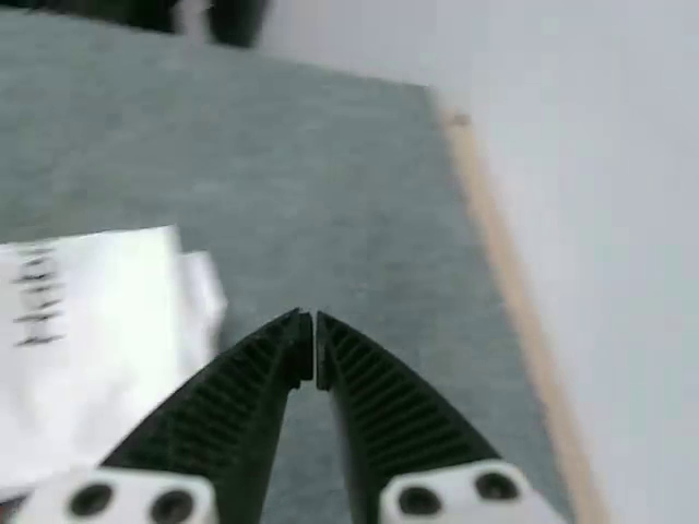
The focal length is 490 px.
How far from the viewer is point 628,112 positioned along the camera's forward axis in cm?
36.9

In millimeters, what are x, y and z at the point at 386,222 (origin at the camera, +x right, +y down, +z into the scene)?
(37, -29, 425)

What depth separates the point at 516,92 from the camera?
0.466 metres

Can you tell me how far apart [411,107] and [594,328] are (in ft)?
0.863

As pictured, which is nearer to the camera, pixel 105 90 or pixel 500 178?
pixel 105 90

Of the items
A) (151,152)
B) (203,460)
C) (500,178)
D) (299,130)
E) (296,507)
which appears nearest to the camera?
(203,460)

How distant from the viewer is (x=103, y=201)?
0.334m

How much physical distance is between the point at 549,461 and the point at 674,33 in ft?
1.078

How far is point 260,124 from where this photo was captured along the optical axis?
411 mm

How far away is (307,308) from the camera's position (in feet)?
1.198

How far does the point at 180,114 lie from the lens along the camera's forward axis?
38.4 centimetres

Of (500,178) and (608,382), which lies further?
(500,178)

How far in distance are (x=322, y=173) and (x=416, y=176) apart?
9.6cm

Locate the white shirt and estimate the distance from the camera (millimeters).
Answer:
(87, 340), 280 millimeters

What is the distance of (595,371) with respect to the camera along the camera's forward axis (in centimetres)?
40.4

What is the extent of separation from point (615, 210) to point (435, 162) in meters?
0.163

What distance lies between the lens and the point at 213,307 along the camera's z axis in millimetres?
326

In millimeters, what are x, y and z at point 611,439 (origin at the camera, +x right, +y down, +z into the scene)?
(212, 145, 395)
